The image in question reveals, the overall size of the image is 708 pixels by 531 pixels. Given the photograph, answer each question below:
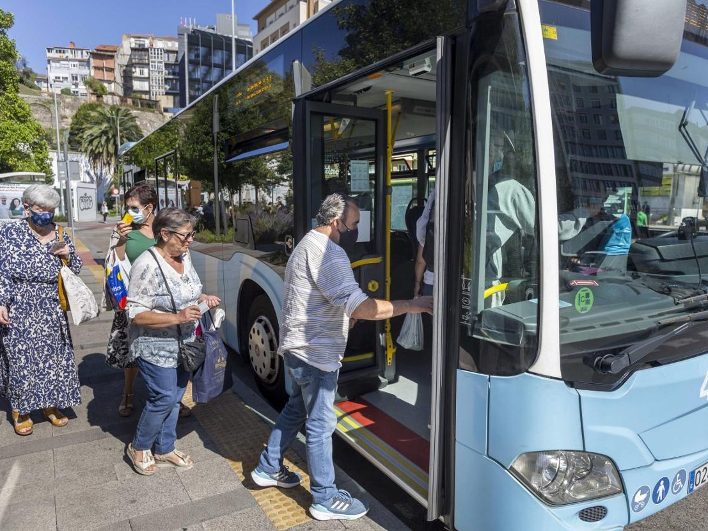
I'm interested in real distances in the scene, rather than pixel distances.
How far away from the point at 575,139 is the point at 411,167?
163 inches

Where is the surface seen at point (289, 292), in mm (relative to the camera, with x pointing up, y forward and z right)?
(-145, 2926, -352)

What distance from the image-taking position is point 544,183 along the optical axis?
2.10m

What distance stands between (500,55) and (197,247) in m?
4.75

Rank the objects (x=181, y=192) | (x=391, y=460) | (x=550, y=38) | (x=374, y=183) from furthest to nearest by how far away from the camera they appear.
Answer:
(x=181, y=192)
(x=374, y=183)
(x=391, y=460)
(x=550, y=38)

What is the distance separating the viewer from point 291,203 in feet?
13.0

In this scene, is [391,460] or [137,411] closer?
[391,460]

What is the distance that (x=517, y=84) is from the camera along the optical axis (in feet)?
7.00

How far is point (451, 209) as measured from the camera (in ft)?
7.92

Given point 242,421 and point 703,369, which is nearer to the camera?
point 703,369

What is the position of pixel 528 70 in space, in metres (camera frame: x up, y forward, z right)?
(0.76, 2.09, 0.68)

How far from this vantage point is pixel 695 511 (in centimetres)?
314

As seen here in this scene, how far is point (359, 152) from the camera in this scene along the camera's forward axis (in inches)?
155

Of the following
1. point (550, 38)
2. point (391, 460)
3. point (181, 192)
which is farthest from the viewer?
point (181, 192)

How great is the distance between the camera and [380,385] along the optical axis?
418 centimetres

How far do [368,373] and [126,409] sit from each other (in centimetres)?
209

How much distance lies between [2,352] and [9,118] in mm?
19709

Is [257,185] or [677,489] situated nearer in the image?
[677,489]

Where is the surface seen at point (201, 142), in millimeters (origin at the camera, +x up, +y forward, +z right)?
(1293, 5628, -1598)

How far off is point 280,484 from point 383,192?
2141 mm

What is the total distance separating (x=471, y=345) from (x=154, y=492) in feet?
7.46

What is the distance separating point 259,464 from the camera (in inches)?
128

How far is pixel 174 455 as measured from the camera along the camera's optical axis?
142 inches
